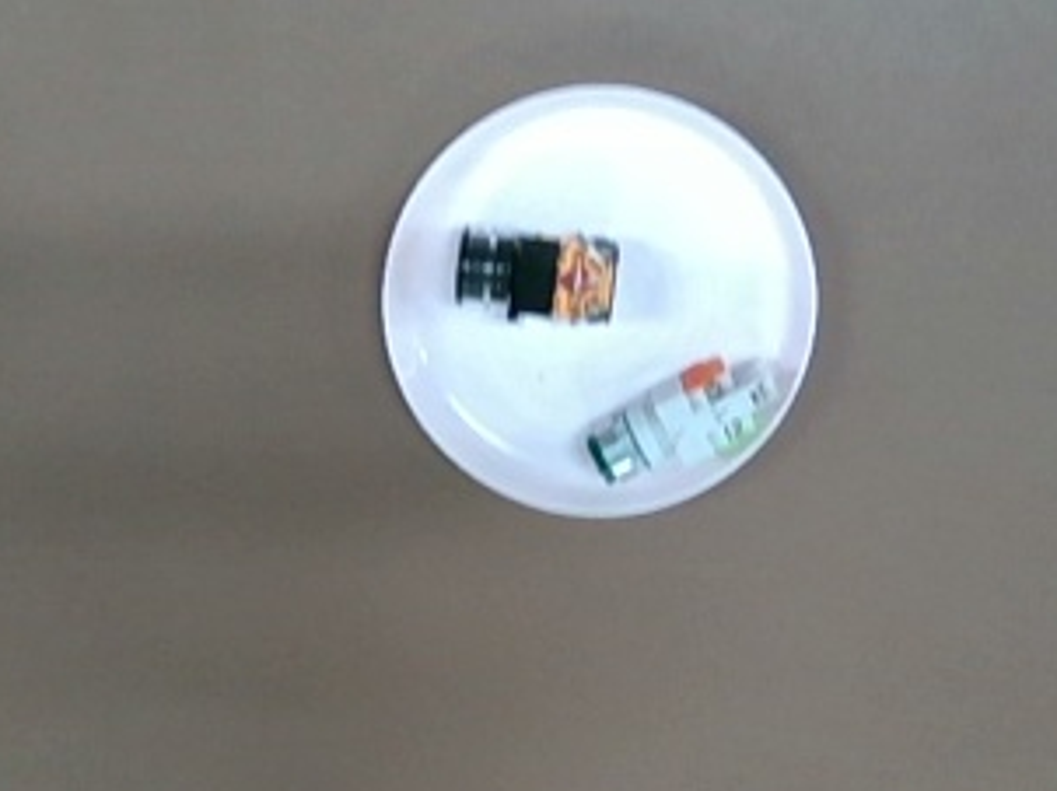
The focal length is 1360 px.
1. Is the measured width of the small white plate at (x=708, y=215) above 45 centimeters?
No.
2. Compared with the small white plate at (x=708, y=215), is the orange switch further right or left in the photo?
left
